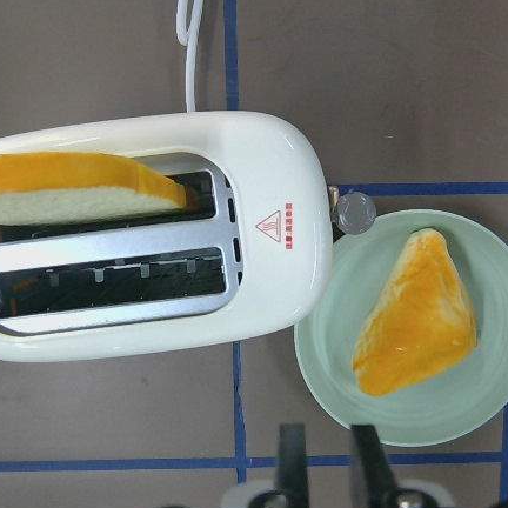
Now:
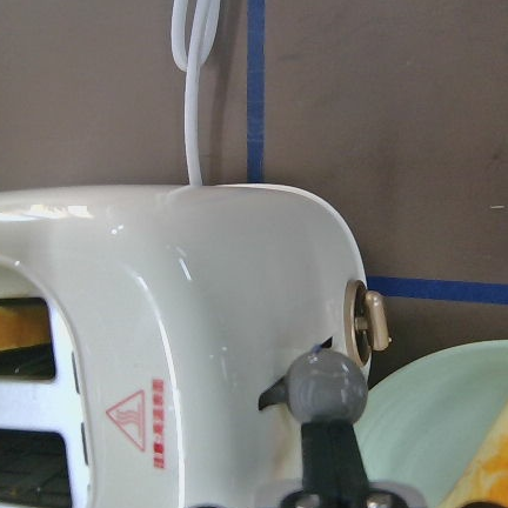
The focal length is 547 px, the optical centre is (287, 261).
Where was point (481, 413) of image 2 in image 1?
[385, 261]
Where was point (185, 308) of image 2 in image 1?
[301, 166]
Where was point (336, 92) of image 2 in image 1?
[288, 64]
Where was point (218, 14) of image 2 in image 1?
[202, 6]
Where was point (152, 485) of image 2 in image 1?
[284, 259]
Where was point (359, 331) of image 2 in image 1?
[329, 207]
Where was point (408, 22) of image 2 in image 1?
[333, 23]
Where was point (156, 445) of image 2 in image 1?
[287, 237]
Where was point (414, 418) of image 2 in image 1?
[347, 269]
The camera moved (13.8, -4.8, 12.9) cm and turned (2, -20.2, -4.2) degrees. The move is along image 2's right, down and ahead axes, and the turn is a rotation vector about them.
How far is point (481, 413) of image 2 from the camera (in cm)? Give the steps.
Match in image 1: (385, 261)
Lens distortion: small
Corrected for the turn = (385, 261) rotated by (-2, 20.2, 4.2) degrees = (606, 298)
Shift in x = 606 - 481 = 125 px
Pixels from centre = 606 - 287 = 319 px
Depth = (focal length × move right - pixels from centre × move ahead) / shift = (547 × 13.8 - 319 × 12.9) / 125 = (7548.6 - 4115.1) / 125 = 3433.5 / 125 = 27.5 cm
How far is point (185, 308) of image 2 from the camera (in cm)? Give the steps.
Match in image 1: (301, 166)
Lens distortion: small
Corrected for the turn = (301, 166) rotated by (-2, 20.2, 4.2) degrees = (510, 188)
Shift in x = 510 - 185 = 325 px
Pixels from centre = 510 - 287 = 223 px
Depth = (focal length × move right - pixels from centre × move ahead) / shift = (547 × 13.8 - 223 × 12.9) / 325 = (7548.6 - 2876.7) / 325 = 4671.9 / 325 = 14.4 cm
